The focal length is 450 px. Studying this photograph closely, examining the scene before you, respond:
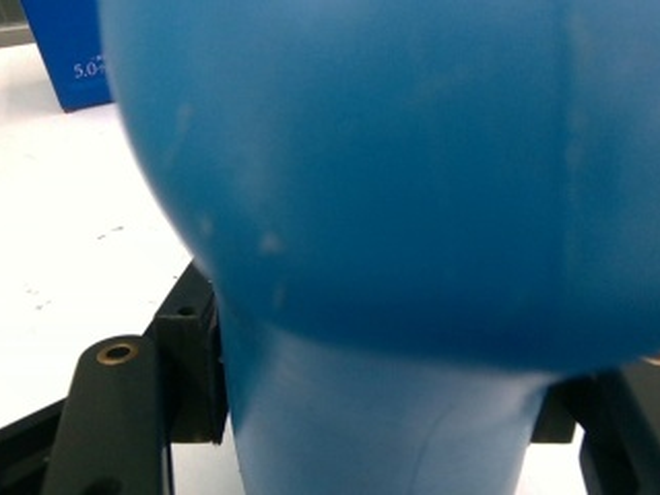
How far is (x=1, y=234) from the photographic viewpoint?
0.809ft

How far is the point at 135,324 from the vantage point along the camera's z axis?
0.654 ft

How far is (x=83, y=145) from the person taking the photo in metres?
0.33

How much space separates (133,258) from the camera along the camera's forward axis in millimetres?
232

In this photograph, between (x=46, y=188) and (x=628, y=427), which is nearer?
(x=628, y=427)

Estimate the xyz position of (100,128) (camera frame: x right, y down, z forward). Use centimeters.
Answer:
(-18.2, -9.4, 34.6)

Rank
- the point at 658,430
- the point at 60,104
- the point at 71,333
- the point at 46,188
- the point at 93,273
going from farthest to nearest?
the point at 60,104 > the point at 46,188 > the point at 93,273 > the point at 71,333 > the point at 658,430

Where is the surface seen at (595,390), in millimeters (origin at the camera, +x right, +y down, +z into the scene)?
(42, 23, 72)

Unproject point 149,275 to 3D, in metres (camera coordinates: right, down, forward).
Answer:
(-0.091, 0.014, 0.223)

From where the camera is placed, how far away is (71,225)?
0.25m

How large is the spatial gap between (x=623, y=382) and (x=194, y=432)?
0.237 ft

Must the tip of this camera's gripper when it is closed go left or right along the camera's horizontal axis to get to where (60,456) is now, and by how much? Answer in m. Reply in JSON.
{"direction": "left", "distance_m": 0.035}

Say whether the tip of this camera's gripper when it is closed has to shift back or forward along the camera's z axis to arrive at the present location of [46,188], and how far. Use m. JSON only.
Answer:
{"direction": "forward", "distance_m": 0.169}

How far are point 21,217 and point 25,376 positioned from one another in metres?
0.12

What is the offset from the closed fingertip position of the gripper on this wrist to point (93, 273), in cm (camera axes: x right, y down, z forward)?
(-12.5, 0.7, 11.1)

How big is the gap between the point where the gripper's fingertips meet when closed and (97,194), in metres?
0.23

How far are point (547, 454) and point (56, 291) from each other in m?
0.22

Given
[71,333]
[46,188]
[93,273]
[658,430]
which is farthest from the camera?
[46,188]

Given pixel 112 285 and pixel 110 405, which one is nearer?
pixel 110 405

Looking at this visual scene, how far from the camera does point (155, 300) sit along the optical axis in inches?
8.30

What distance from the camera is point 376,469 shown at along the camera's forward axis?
7.0 centimetres

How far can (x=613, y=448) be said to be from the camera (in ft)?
0.22

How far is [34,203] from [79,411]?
26.4 centimetres

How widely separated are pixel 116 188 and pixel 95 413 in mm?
255

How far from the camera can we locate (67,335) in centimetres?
19.4
